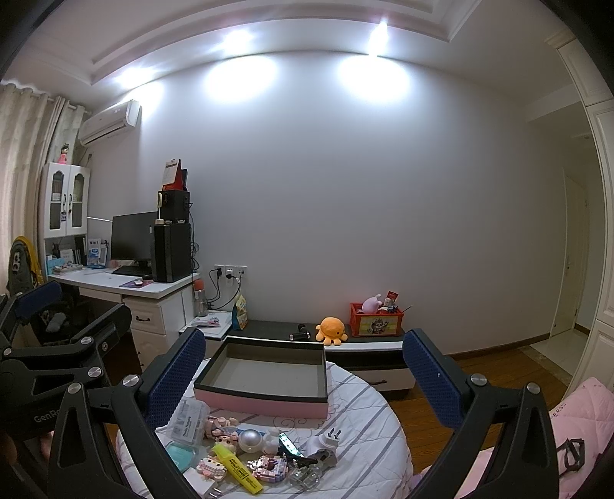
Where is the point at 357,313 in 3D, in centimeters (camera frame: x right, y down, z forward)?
(35.8, 32.1, 147.9)

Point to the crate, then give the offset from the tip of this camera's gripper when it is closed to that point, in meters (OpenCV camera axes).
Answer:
(376, 319), offset (0.466, 0.318, 1.274)

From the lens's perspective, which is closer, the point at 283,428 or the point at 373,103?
the point at 283,428

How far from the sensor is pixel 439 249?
153.8cm

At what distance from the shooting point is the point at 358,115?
1431 millimetres

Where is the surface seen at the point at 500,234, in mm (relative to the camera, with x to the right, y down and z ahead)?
(1696, -244, 1486)

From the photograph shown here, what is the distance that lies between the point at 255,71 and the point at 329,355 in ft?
6.960

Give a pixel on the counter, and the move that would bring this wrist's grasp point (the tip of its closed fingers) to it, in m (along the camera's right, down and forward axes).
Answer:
[368, 418], offset (0.134, 0.277, 0.260)

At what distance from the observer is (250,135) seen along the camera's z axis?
1.486 metres

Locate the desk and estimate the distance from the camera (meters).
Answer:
(151, 289), 1.136 meters

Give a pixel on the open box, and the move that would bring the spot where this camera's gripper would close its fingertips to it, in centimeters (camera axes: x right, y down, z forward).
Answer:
[265,374], offset (-9.4, 24.7, 42.1)

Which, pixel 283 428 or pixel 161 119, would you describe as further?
pixel 161 119

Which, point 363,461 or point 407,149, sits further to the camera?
point 407,149

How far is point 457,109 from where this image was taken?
1.358 metres

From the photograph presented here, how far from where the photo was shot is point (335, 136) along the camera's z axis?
1465 millimetres

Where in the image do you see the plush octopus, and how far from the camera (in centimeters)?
(332, 329), 134.1 centimeters

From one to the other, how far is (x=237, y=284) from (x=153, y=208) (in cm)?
94.4

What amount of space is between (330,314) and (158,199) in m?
1.400

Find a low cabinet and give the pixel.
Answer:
[276, 328]

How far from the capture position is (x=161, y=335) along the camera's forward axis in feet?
3.767

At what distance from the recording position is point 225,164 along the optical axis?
152.1 cm

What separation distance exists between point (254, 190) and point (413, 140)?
1224mm

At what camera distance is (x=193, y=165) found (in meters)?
1.532
